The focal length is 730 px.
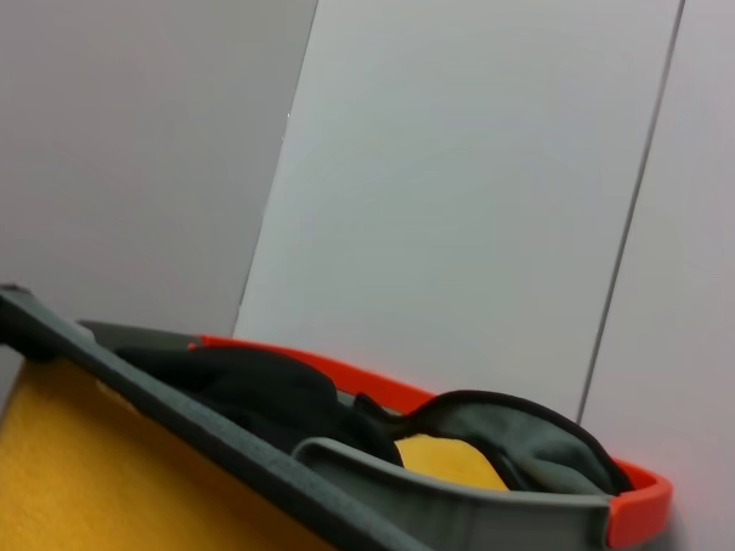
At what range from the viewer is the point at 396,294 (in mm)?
651

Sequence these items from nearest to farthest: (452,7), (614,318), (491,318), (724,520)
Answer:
1. (724,520)
2. (614,318)
3. (491,318)
4. (452,7)

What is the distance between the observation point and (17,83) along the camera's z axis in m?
0.622

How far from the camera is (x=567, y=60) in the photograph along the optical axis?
0.575 meters

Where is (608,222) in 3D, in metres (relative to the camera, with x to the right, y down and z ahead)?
(0.173, -0.038, 0.529)

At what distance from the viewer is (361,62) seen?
72.9cm

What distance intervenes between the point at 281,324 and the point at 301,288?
0.147ft

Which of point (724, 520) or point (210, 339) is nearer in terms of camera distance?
point (724, 520)

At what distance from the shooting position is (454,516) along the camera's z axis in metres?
0.291

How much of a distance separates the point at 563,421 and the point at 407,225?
230 mm

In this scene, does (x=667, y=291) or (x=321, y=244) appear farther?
(x=321, y=244)

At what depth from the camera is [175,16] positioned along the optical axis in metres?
0.693

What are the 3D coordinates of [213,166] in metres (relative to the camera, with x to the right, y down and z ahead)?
(-0.156, -0.110, 0.745)

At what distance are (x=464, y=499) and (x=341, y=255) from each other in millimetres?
432

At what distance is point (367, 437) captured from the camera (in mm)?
393

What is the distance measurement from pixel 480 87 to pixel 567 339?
232mm

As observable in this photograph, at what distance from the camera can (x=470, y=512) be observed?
0.962ft

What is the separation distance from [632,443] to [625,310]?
3.54 inches

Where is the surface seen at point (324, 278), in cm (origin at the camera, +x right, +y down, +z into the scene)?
(-4.1, 0.3, 71.5)

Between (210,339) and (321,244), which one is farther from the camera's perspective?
(321,244)

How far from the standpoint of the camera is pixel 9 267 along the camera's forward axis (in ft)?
2.119

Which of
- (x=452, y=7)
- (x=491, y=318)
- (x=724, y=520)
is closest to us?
(x=724, y=520)

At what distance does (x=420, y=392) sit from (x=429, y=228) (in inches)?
5.58
